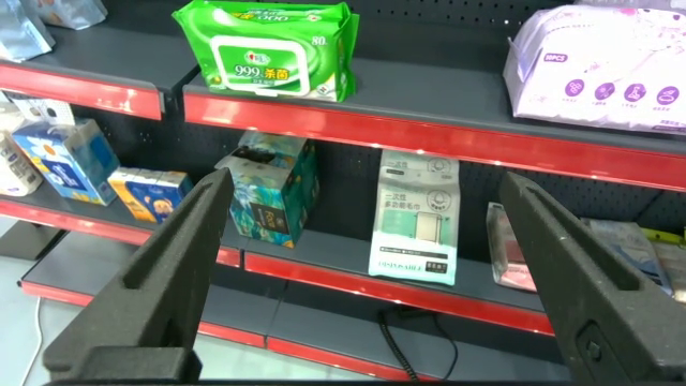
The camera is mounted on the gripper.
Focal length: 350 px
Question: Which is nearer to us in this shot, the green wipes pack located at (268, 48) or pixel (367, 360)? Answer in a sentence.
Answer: Checking the green wipes pack located at (268, 48) against pixel (367, 360), the one with less depth is the green wipes pack located at (268, 48).

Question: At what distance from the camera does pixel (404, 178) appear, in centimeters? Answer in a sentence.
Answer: Pixel (404, 178) has a depth from the camera of 74.2 cm.

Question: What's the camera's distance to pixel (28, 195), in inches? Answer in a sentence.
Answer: Looking through the camera, pixel (28, 195) is about 32.0 in away.

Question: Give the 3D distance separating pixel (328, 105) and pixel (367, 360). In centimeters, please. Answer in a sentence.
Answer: The real-world distance between pixel (328, 105) and pixel (367, 360) is approximately 73.3 cm.

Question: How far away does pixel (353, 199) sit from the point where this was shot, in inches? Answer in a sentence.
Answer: Pixel (353, 199) sits 33.0 in from the camera.

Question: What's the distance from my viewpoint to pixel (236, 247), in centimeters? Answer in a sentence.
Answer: From the viewpoint of this photo, pixel (236, 247) is 73.6 cm away.

